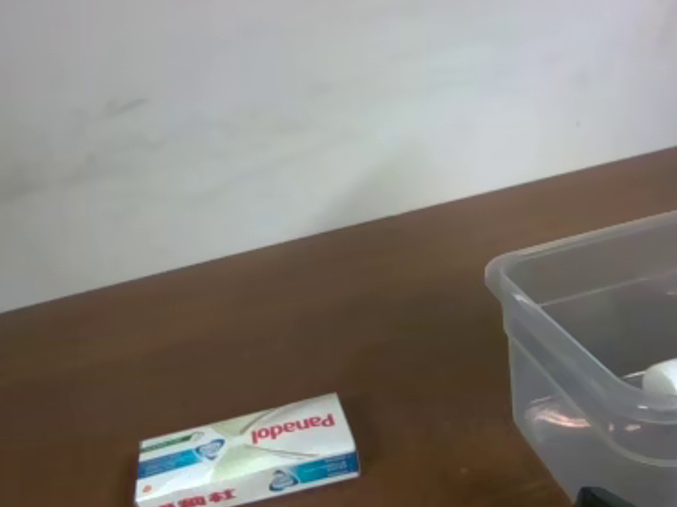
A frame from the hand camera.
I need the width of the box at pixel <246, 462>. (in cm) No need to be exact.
Best guess: 5 cm.
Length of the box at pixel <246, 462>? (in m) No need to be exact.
Approximately 0.12 m.
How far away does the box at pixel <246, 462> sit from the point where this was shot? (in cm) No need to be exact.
It's about 32 cm away.
